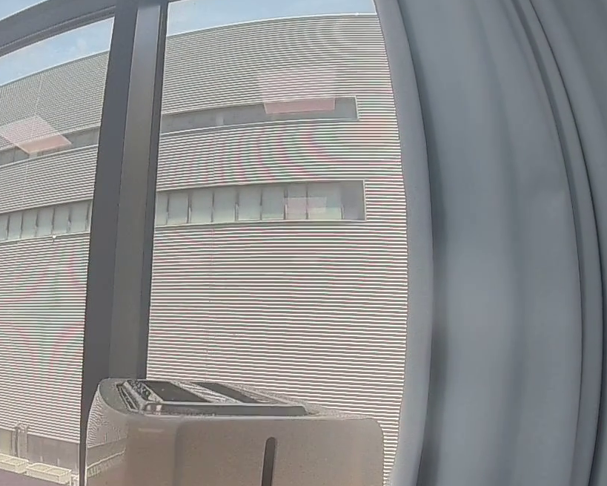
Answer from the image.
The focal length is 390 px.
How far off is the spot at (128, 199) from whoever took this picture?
About 69.8 centimeters from the camera.
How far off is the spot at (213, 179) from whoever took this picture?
About 76.4 centimeters from the camera.
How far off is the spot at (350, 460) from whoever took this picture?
About 13.5 centimeters from the camera.
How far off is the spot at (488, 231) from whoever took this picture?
About 50.7 centimeters from the camera.
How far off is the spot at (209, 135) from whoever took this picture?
About 78.7 centimeters from the camera.
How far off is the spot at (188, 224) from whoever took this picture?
About 74.4 centimeters from the camera.
